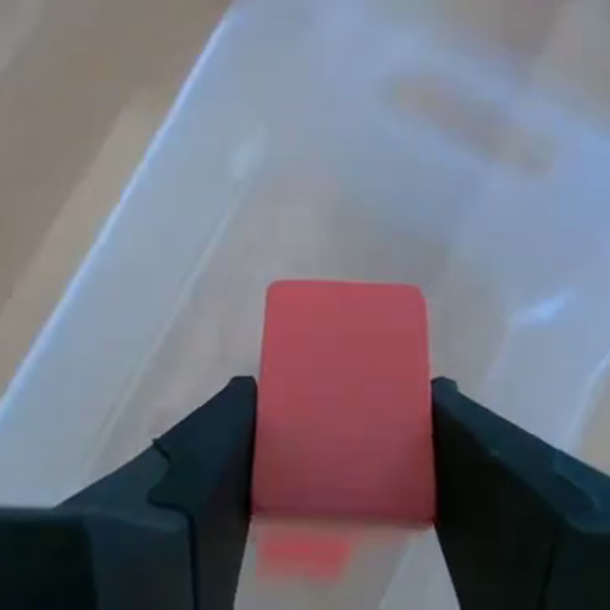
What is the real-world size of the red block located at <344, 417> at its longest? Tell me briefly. around 4.1 cm
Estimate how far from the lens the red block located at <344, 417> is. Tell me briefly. About 9.2 cm from the camera.
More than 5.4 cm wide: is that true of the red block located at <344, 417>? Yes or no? no
